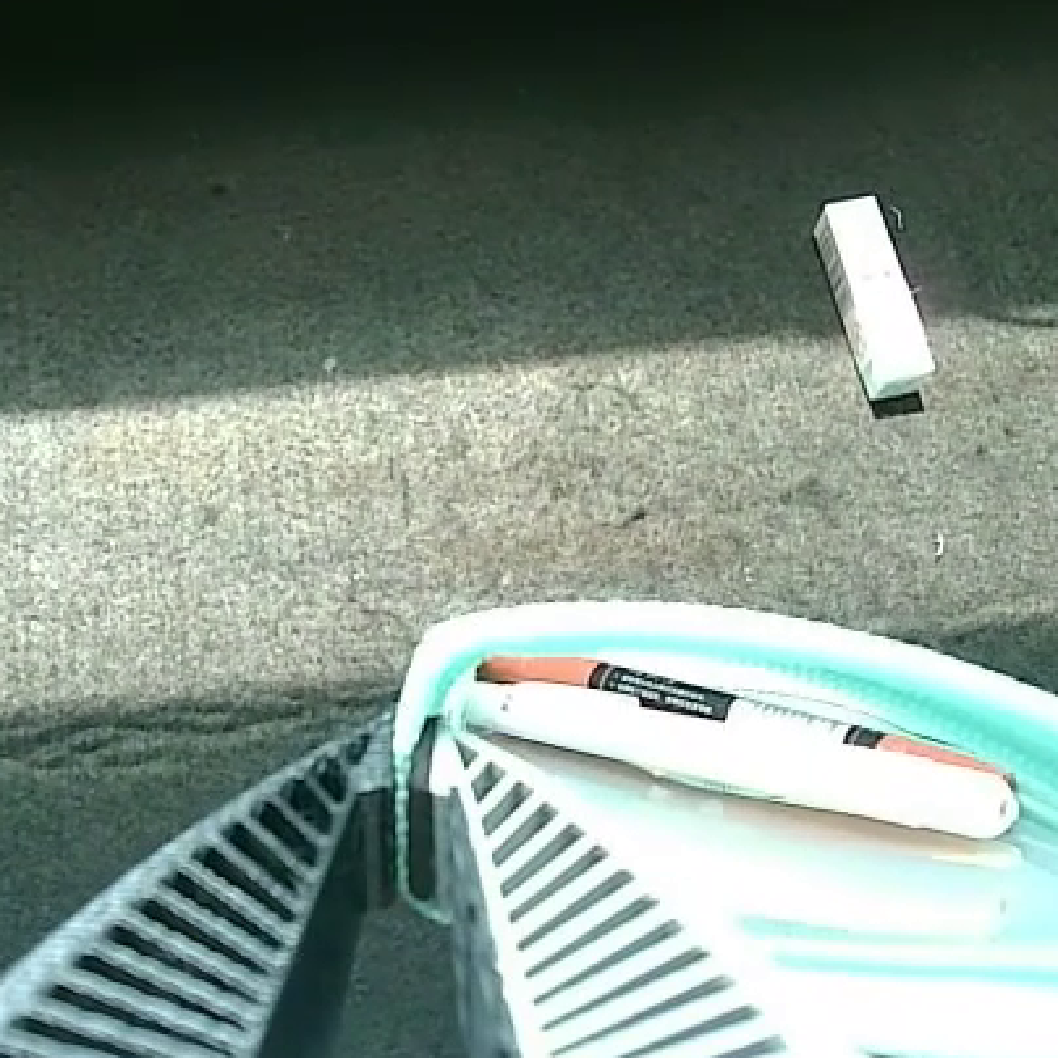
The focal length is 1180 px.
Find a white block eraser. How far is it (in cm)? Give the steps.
Location: (873, 299)
Opposite edges: (842, 202), (905, 391)
Size in pixels = √((905 - 842)² + (391 - 202)²) = 199 px
Real size ≈ 5.5 cm
Distance from the camera = focal length × real size / size in pixels = 1180 × 5.5 / 199 = 32.6 cm
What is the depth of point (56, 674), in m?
0.31
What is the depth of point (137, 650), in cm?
30.7
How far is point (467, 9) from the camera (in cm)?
34.0
